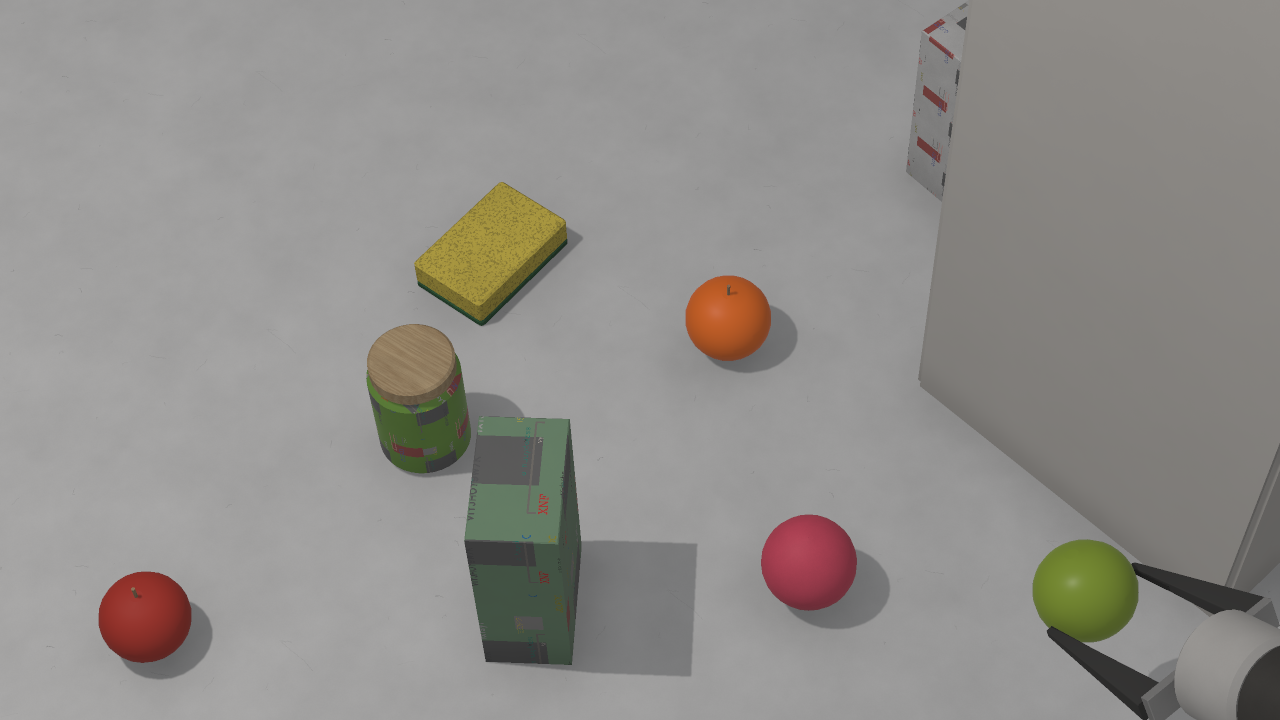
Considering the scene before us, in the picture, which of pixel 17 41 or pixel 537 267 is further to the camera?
pixel 17 41

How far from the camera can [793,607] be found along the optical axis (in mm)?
1513

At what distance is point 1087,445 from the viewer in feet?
4.965

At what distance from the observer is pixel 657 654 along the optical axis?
4.984 feet

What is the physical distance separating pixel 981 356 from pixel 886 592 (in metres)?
0.181

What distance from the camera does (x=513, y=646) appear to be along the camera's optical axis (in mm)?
1498

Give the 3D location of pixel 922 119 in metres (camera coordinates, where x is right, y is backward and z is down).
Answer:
(0.220, -1.702, -0.188)

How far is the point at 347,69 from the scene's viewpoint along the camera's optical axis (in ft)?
6.066

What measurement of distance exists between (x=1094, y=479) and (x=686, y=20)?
57.7 cm

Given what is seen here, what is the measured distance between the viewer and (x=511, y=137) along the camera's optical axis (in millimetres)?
1800

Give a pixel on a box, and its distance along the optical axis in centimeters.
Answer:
(524, 539), 138.3 centimeters

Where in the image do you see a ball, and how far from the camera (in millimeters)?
[809, 562], 1487 millimeters

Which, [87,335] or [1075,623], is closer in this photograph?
[1075,623]

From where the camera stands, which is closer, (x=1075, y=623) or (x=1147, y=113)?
(x=1147, y=113)

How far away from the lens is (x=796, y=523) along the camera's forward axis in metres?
1.505

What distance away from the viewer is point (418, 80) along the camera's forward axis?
6.034ft

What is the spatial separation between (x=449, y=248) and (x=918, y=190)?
1.247 feet

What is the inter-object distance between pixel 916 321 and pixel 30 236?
0.709 metres

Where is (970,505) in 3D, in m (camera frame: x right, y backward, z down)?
(0.240, -1.583, 0.106)
